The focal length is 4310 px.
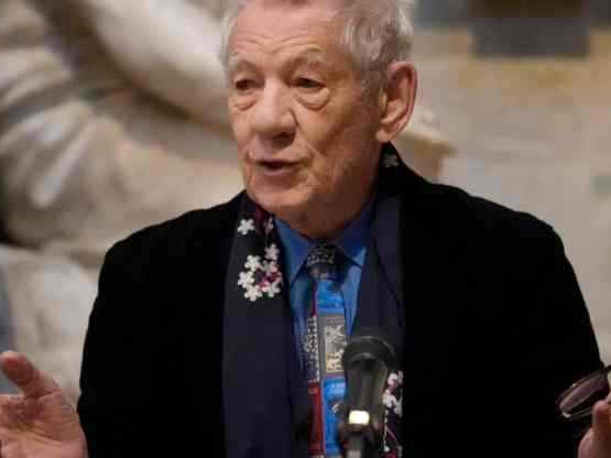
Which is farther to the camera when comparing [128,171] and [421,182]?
[128,171]

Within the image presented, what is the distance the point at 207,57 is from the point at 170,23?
0.10 meters

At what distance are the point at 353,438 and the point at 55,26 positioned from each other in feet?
15.0

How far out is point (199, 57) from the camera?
8.22 m

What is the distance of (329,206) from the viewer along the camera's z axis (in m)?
4.94

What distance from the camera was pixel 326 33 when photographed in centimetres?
484

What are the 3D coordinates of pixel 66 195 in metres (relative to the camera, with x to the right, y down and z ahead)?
(-0.47, -0.07, 8.40)

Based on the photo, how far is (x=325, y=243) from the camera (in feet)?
16.4

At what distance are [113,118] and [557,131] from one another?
1675 mm

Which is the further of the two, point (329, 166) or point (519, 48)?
point (519, 48)

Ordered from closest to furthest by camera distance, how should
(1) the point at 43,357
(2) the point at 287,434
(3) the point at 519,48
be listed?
(2) the point at 287,434, (1) the point at 43,357, (3) the point at 519,48

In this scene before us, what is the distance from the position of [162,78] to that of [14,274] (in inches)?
18.9

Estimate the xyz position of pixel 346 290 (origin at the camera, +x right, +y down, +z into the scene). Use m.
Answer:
(0.05, 0.07, 5.01)

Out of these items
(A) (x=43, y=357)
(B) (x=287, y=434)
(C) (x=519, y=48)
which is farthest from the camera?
(C) (x=519, y=48)

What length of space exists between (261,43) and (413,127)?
3.33 m

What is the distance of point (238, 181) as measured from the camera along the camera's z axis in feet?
27.2

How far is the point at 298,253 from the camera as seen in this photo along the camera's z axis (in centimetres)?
503

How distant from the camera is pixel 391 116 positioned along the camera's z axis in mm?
5039

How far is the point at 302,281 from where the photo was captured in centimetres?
502

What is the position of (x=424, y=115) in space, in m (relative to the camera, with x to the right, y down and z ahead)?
(0.23, -0.22, 8.36)

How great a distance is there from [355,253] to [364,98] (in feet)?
0.65

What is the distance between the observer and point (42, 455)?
185 inches

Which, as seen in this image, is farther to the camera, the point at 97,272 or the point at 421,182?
the point at 97,272
